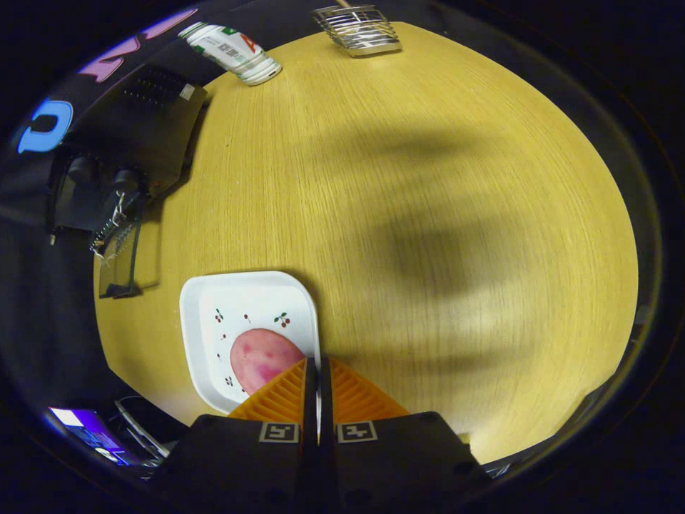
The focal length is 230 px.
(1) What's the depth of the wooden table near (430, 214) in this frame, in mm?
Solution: It's 136 mm away.
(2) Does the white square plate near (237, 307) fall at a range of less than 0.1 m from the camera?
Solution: no
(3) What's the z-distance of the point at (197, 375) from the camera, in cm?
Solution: 17.3 cm or so.
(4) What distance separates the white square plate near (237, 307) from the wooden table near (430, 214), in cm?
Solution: I get 16.7 cm.
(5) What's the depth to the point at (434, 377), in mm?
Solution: Maybe 123 mm.
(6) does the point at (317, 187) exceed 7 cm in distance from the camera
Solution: yes
